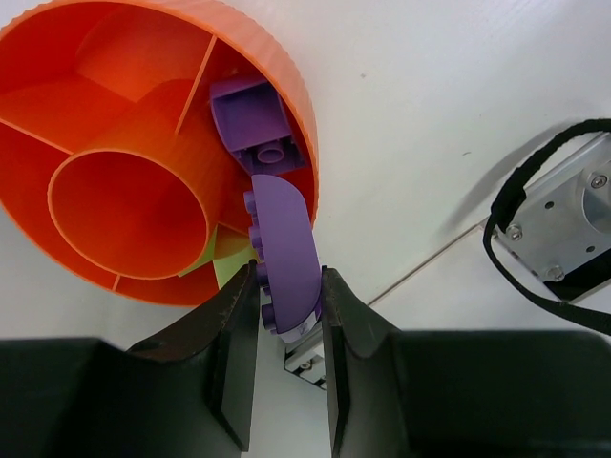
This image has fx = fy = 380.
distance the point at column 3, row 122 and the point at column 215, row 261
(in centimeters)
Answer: 10.3cm
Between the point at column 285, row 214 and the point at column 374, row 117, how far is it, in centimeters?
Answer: 12.6cm
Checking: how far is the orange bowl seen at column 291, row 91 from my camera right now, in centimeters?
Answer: 15.1cm
